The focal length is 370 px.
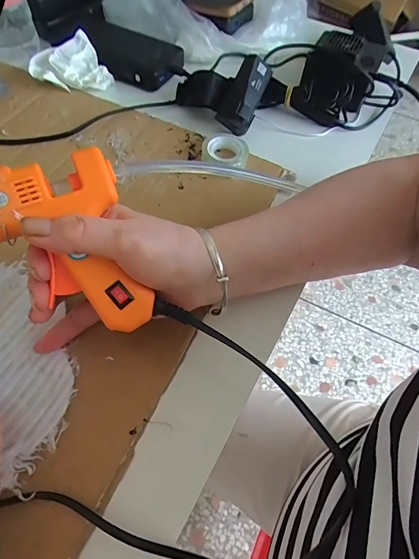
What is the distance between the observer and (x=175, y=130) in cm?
39.5

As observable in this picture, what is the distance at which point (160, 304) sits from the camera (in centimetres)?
23.7

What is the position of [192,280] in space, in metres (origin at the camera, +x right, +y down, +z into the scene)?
(-0.011, 0.001, 0.233)

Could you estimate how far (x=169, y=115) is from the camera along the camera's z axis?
42.0cm

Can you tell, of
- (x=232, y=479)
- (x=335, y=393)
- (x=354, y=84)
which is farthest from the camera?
(x=335, y=393)

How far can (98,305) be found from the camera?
22.4 centimetres

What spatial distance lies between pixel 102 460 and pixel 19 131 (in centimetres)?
33.8

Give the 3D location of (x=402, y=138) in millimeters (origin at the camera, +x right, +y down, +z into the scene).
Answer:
(870, -635, 1665)

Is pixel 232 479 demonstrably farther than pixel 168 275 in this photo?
Yes

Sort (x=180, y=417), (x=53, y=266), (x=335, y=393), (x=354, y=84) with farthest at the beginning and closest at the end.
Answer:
(x=335, y=393) > (x=354, y=84) > (x=180, y=417) > (x=53, y=266)

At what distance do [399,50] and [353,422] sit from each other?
51.0cm

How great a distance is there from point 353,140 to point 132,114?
25.3 cm

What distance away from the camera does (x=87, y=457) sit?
227mm

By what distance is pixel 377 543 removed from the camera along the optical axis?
0.604 ft

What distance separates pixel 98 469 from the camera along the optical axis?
0.741 feet

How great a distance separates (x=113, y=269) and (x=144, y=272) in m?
0.019

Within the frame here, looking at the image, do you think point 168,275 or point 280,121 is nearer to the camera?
point 168,275

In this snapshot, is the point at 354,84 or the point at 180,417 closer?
the point at 180,417

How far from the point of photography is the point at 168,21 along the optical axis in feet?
1.473

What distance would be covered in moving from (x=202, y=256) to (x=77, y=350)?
0.367ft

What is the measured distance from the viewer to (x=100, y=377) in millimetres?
251

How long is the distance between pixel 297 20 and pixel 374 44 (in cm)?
12.9

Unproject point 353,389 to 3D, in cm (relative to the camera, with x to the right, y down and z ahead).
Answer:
(40.8, 31.3, 104.5)
